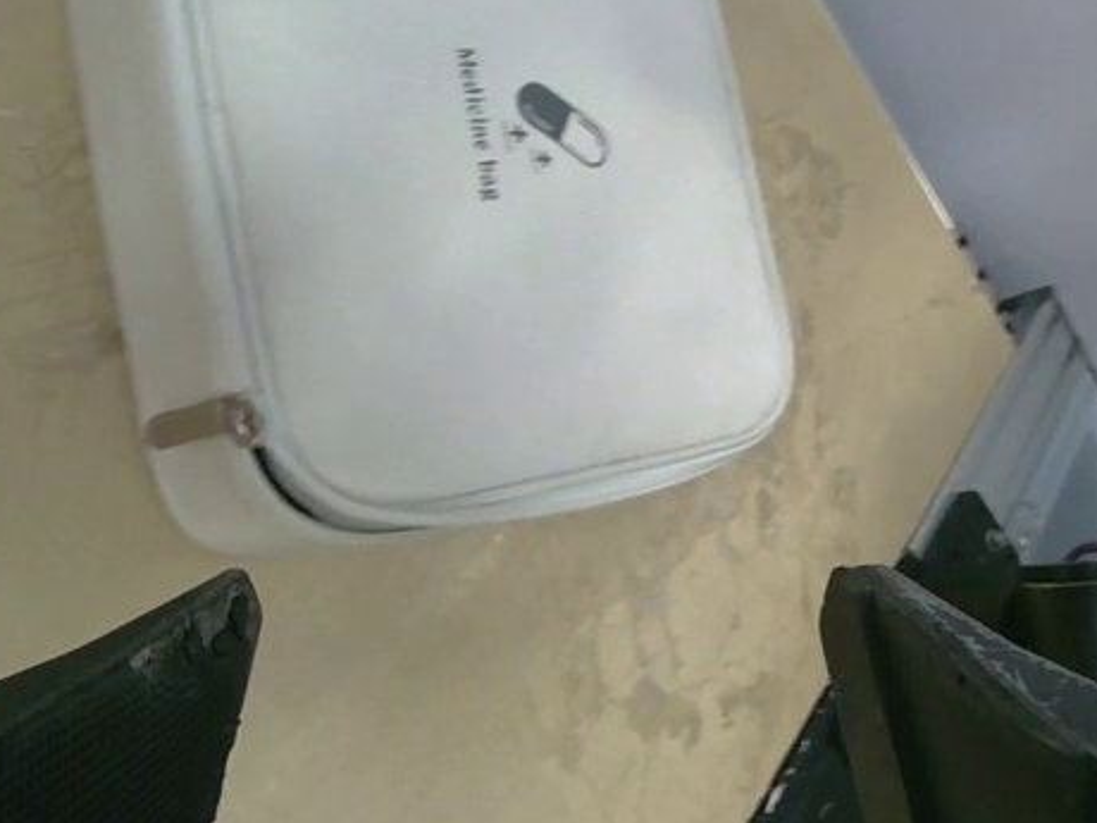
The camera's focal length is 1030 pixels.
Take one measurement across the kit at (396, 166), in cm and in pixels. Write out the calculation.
True size ~ 24.5 cm
Edges: (101, 211), (742, 114)
Size in pixels = sqrt((742 - 101)**2 + (211 - 114)**2) = 648 px
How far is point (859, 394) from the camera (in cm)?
60.7
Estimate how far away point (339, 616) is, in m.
0.388
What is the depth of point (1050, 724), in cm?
8.9
